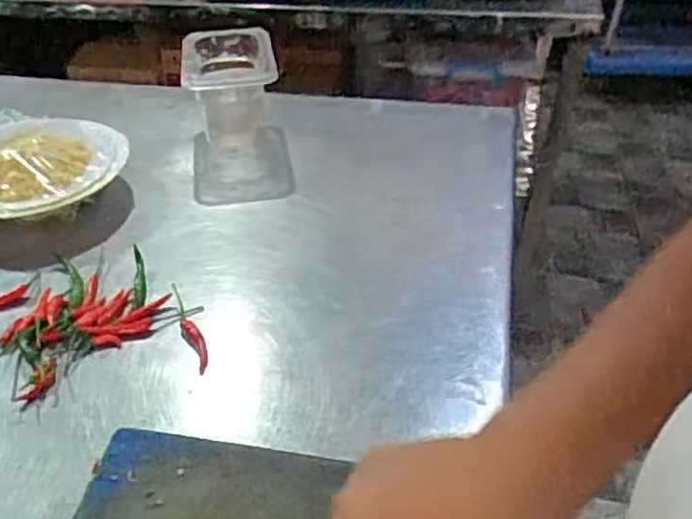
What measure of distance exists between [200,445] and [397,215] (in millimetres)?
396

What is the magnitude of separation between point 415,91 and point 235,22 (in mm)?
510

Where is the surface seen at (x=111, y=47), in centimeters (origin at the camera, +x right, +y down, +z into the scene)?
(-69.0, -61.8, 205.1)

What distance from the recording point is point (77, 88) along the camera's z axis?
1.098 metres

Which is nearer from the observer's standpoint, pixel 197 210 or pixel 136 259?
pixel 136 259

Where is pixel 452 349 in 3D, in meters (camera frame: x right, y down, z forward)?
(0.082, 0.075, 0.598)

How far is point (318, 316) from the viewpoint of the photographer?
61.1 centimetres

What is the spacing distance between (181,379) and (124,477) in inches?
4.59

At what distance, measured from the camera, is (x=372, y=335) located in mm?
602

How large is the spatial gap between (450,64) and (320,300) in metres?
1.307

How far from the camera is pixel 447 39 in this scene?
1825 mm

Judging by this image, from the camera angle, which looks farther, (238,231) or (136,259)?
(238,231)

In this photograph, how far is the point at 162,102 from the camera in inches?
41.61

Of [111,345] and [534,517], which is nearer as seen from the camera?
[534,517]

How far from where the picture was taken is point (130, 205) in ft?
2.512

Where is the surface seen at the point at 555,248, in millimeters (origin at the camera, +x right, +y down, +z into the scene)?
(668, -22, 2589)

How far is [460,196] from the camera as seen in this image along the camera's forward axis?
32.33 inches

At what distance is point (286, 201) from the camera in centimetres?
79.2

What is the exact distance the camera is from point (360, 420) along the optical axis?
20.66 inches

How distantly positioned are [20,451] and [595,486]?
376mm

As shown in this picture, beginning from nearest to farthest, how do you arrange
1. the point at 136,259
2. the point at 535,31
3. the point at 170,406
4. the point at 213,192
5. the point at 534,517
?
1. the point at 534,517
2. the point at 170,406
3. the point at 136,259
4. the point at 213,192
5. the point at 535,31

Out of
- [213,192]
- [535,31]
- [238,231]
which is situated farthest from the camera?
[535,31]

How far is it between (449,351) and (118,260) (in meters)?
0.329
